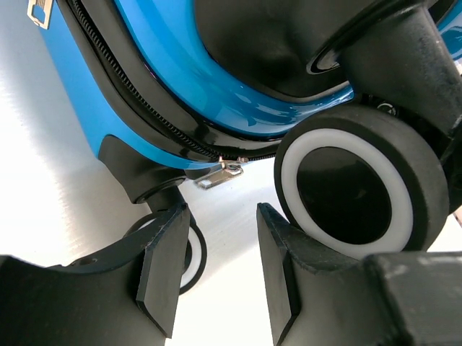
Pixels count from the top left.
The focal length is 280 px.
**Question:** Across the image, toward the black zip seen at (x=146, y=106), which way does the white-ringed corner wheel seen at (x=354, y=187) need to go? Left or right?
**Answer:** Left

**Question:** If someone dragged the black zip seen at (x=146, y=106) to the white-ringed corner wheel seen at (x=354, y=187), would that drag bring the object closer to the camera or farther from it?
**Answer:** Closer

